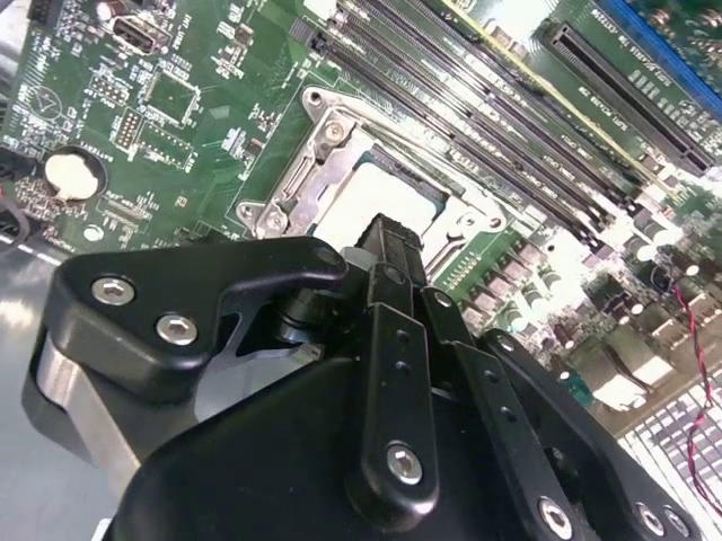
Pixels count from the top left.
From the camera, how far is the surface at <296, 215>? 19.1 cm
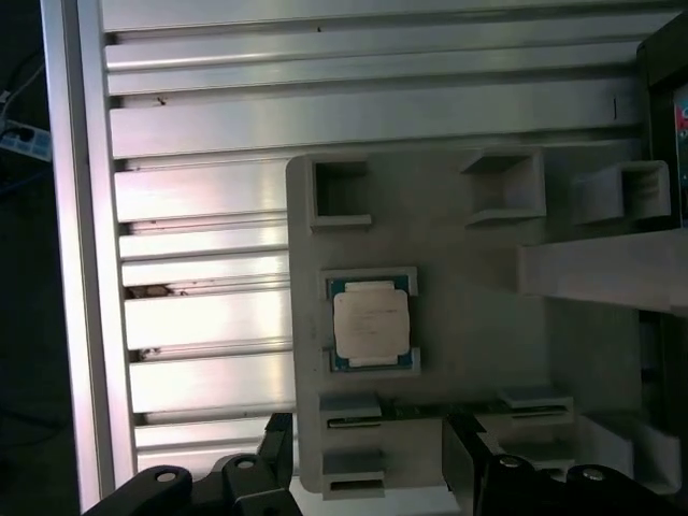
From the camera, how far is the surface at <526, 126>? 26.9 cm
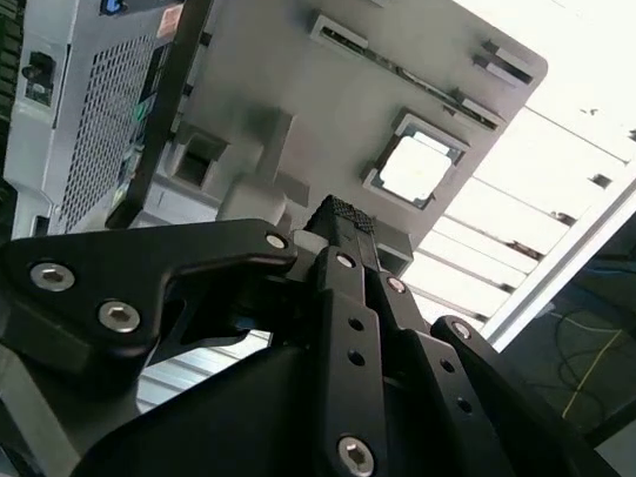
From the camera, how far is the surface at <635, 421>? 164.3 cm
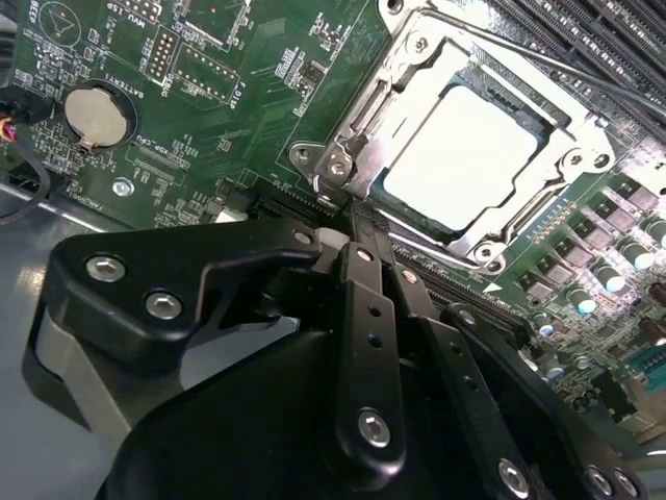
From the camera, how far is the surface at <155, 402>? 6.8 cm
